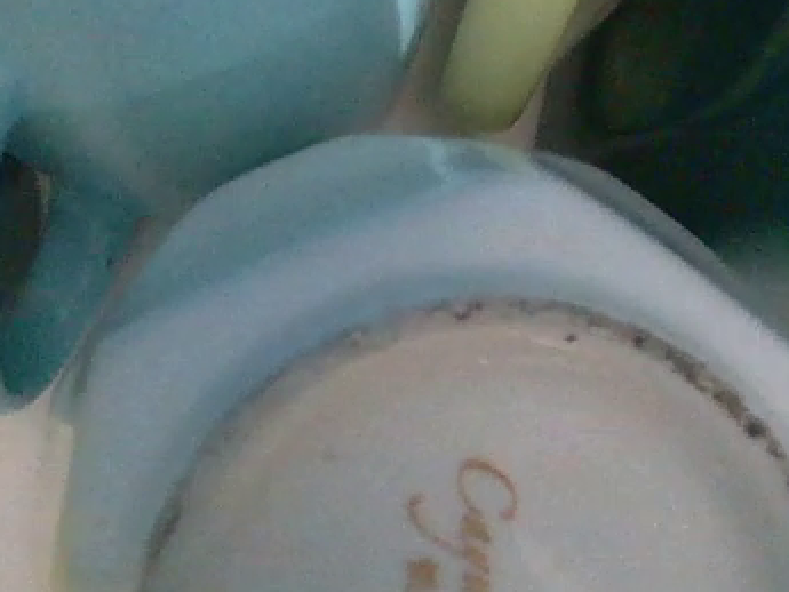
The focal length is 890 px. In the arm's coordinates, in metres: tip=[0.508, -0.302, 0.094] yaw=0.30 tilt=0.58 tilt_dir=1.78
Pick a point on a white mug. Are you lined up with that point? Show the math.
White mug: at (492, 561)
Where the gripper would land: (355, 542)
Offset right in the picture ≈ 0.008 m
Offset up in the picture ≈ 0.008 m (measured in the arm's xy plane; from this camera angle, the point appears below the landing spot)
Picture right, in the arm's axes = (cos(yaw), sin(yaw)) = (cos(0.30), sin(0.30)) = (0.955, 0.296)
Picture up, in the arm's axes = (-sin(yaw), cos(yaw)) = (-0.296, 0.955)
Move = offset right * picture right + offset up * picture up = 0.008 * (0.955, 0.296) + 0.008 * (-0.296, 0.955) = (0.005, 0.010) m
Target = tip + move = (0.508, -0.302) + (0.005, 0.010) = (0.513, -0.292) m
Length of the move = sqrt(0.005^2 + 0.010^2) = 0.011 m
Lined up (within 0.02 m)? 0.011 < 0.02, so yes
